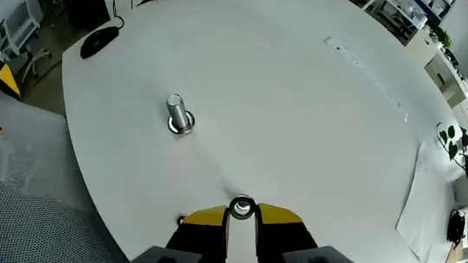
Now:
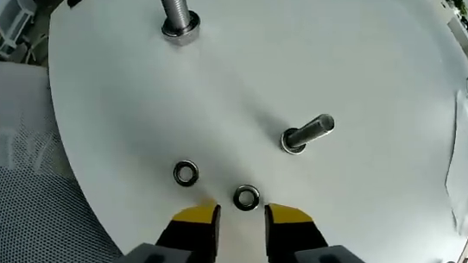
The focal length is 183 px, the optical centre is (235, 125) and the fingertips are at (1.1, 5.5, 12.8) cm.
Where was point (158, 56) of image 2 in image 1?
[164, 141]
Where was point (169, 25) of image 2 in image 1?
[173, 123]
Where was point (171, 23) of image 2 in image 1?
[174, 123]
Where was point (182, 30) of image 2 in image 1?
[182, 129]
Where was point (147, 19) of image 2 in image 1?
[153, 99]
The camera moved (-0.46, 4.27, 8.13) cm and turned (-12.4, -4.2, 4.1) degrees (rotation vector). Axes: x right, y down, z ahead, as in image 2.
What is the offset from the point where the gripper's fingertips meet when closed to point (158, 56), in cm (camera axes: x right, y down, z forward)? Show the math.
In image 1: (164, 141)
Lens distortion: too large to triangulate
Estimated depth ≈ 15.2 cm
Right of the camera ≈ -7.2 cm
Down from the camera ≈ -6.6 cm
Offset = (right, down, depth) - fingertips = (-7.2, -6.6, 15.2) - (1.1, 5.5, 12.8) = (-8.3, -12.1, 2.4) cm
Would closing now pinch that exact spot? no
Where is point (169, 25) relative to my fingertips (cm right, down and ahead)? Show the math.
In image 1: (173, 123)
Lens distortion: too large to triangulate
Estimated depth ≈ 13.7 cm
Right of the camera ≈ -5.9 cm
Down from the camera ≈ -9.0 cm
Offset = (right, down, depth) - fingertips = (-5.9, -9.0, 13.7) - (1.1, 5.5, 12.8) = (-7.0, -14.5, 0.9) cm
Would closing now pinch that exact spot? no
